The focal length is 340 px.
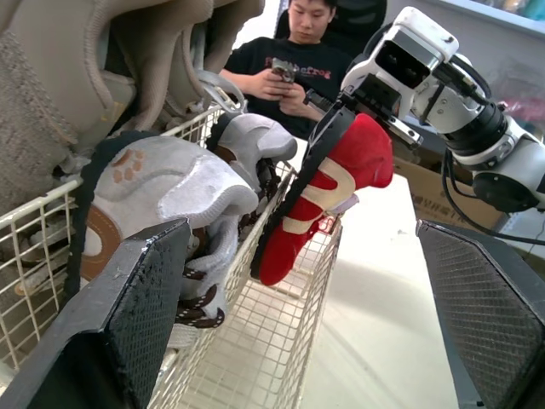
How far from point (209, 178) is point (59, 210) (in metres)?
0.073

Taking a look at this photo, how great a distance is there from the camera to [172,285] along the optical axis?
8.8cm

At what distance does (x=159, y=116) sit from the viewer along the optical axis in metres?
0.213

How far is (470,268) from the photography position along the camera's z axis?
7.5cm

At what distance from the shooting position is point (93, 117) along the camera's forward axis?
147 mm

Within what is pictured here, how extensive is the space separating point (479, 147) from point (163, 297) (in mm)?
364

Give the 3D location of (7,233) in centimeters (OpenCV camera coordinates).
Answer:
(-11.4, 1.3, 14.1)

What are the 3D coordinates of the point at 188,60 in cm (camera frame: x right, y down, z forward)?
(-5.0, -8.3, 19.4)

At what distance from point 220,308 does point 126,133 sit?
0.095 meters

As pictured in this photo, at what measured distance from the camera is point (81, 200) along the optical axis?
15.1 centimetres

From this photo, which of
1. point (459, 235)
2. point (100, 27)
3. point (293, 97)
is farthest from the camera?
point (293, 97)

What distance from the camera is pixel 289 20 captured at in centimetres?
116.4

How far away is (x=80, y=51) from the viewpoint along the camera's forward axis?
124 millimetres

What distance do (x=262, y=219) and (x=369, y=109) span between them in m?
0.130

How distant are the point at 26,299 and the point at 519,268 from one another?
205mm

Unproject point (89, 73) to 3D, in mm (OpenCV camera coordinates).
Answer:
(-72, -51, 131)

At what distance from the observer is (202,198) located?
135 millimetres

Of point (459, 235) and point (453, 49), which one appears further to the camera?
point (453, 49)

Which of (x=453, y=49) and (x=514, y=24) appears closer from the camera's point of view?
(x=453, y=49)

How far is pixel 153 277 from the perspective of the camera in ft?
0.242

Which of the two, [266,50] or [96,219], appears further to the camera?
[266,50]

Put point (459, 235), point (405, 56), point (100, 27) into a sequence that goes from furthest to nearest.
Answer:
point (405, 56)
point (100, 27)
point (459, 235)
